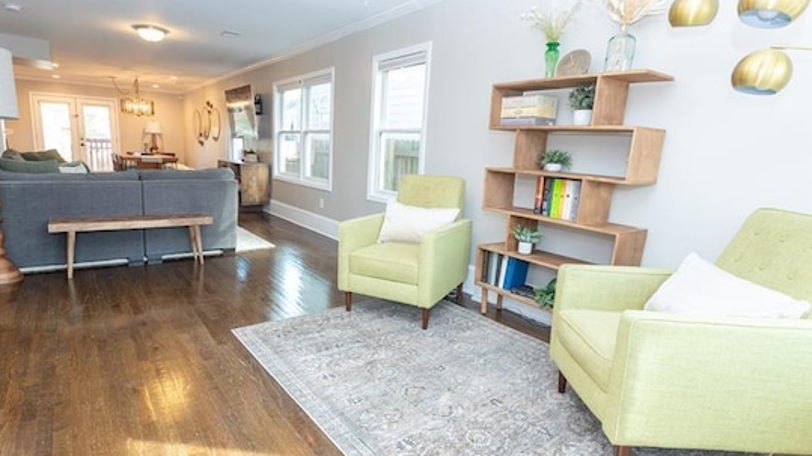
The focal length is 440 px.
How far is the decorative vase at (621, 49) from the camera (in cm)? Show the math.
Endpoints: (624, 25), (616, 72)
Physical span ~ 24.5 cm
Span in pixels = sqrt((624 - 616)**2 + (72 - 25)**2) = 48 px
Distance = focal length * physical span / span in pixels = 440 * 24.5 / 48 = 224.6 cm
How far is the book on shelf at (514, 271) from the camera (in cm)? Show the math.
Endpoints: (517, 258), (510, 290)
Physical span ~ 22.4 cm
Span in pixels = sqrt((517 - 510)**2 + (290 - 258)**2) = 33 px
Distance = focal length * physical span / span in pixels = 440 * 22.4 / 33 = 298.7 cm
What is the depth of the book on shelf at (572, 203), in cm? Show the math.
Endpoints: (573, 180), (568, 221)
Physical span ~ 24.0 cm
Span in pixels = sqrt((573 - 568)**2 + (221 - 180)**2) = 41 px
Distance = focal length * physical span / span in pixels = 440 * 24.0 / 41 = 257.6 cm
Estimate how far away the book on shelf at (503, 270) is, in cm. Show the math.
Endpoints: (505, 255), (499, 287)
Physical span ~ 21.9 cm
Span in pixels = sqrt((505 - 499)**2 + (287 - 255)**2) = 33 px
Distance = focal length * physical span / span in pixels = 440 * 21.9 / 33 = 292.0 cm
